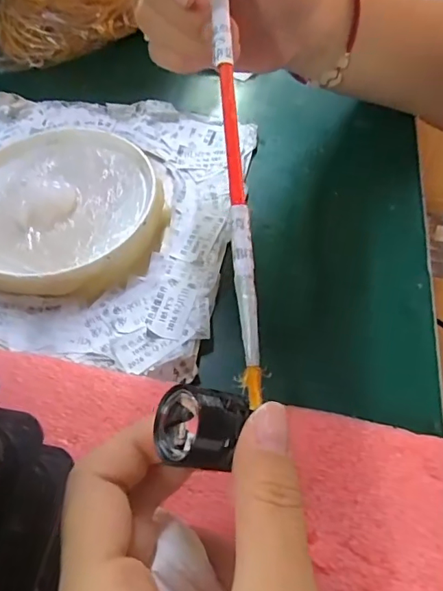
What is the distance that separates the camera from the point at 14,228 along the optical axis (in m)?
0.270

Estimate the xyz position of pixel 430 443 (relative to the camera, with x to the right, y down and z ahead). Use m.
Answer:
(0.086, 0.060, 0.205)

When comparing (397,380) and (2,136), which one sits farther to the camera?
(2,136)

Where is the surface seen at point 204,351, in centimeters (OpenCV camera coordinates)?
(-0.9, 2.7, 23.9)

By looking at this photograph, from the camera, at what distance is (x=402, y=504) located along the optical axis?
0.192m

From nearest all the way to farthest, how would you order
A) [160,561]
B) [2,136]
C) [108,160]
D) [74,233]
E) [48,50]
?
[160,561] → [74,233] → [108,160] → [2,136] → [48,50]

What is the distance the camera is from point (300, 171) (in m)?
0.314

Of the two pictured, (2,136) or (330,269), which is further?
(2,136)

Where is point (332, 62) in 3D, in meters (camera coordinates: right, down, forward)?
(0.061, -0.129, 0.268)

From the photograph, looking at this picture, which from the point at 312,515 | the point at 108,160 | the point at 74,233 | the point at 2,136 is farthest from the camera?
the point at 2,136

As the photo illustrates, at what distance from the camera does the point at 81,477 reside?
0.460ft

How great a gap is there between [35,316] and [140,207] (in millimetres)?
85

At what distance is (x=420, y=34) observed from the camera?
292mm

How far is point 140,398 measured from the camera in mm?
216

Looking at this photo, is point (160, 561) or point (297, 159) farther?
point (297, 159)

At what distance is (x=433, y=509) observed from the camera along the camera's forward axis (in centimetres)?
19.1

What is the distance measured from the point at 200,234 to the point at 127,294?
5.7 centimetres

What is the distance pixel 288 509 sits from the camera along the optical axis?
12.5 cm

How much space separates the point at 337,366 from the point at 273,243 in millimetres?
82

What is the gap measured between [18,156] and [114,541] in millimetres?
252

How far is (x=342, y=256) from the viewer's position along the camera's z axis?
0.916 feet

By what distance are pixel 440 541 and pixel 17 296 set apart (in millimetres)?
222

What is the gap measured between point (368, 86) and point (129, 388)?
0.230m
